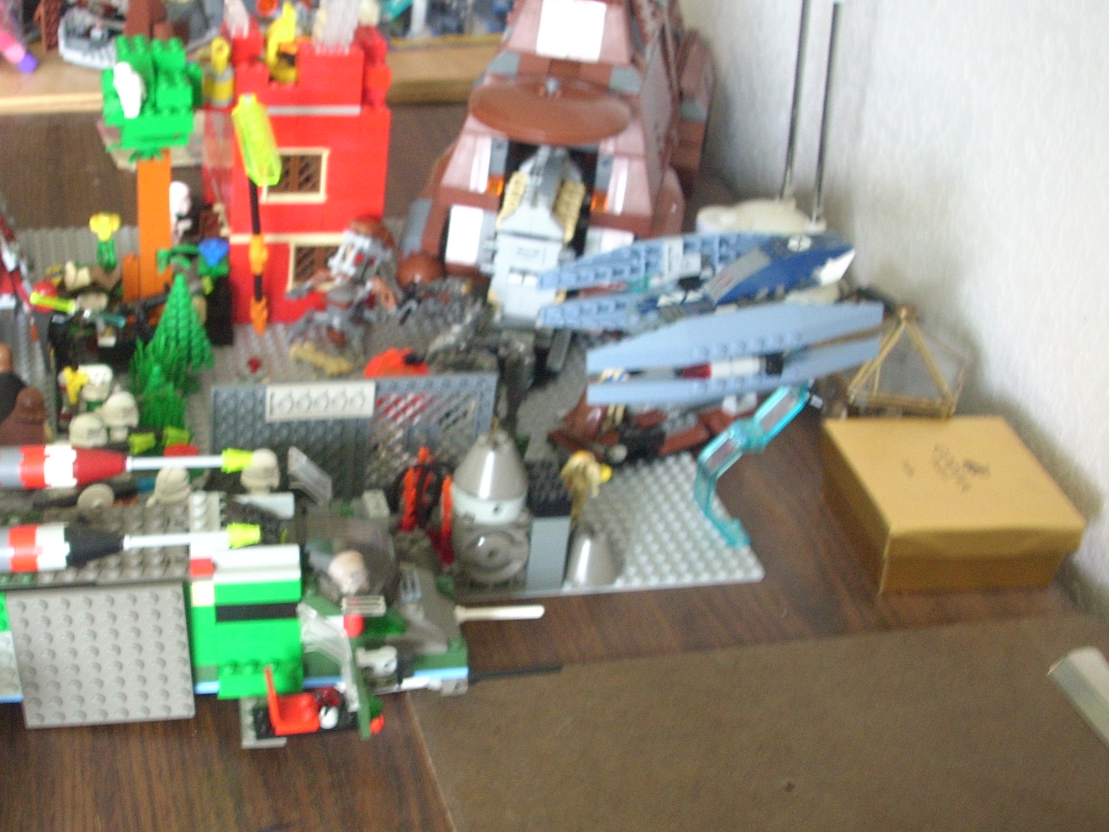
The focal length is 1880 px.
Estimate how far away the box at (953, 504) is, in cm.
87.7
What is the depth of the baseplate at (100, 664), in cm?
70.0
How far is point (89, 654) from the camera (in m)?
0.70
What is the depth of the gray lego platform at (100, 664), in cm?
70.0
